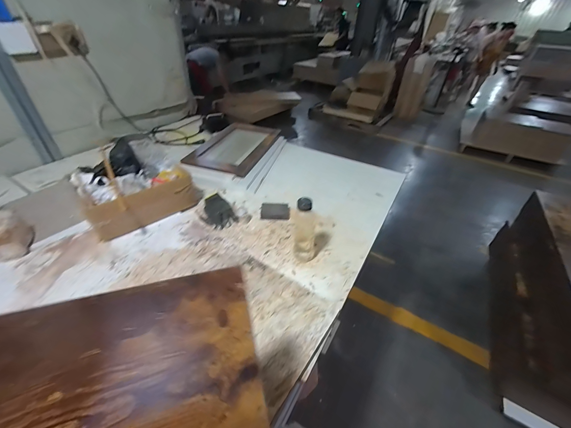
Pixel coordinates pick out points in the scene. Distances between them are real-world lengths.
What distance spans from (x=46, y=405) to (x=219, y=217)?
689 millimetres

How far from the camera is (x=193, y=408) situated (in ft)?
0.964

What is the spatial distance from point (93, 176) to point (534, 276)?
1995 millimetres

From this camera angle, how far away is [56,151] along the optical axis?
1.220 metres

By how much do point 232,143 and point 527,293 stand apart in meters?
1.680

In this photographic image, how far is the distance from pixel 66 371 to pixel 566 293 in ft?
5.249

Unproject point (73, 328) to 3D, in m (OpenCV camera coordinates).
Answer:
(-0.212, 0.115, 0.256)

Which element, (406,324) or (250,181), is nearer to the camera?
(250,181)

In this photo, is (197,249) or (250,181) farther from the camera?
(250,181)

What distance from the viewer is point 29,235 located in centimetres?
77.3

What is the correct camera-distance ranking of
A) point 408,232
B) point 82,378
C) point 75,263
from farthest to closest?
1. point 408,232
2. point 75,263
3. point 82,378

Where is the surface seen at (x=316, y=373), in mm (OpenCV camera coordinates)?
(160, 817, 1308)

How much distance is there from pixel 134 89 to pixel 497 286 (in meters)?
2.357

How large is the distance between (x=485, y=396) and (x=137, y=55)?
235.9 cm

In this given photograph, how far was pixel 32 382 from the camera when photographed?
234 mm

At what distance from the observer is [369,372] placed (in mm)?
1399

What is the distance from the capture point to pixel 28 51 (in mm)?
978

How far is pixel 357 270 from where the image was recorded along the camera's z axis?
74.5 centimetres

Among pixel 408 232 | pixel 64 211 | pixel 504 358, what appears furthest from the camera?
pixel 408 232

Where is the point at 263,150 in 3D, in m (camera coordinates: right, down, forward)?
(-0.110, -0.326, 1.315)

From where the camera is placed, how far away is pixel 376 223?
0.929 meters

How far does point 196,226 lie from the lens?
86.8 centimetres

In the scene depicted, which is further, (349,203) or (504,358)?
(504,358)
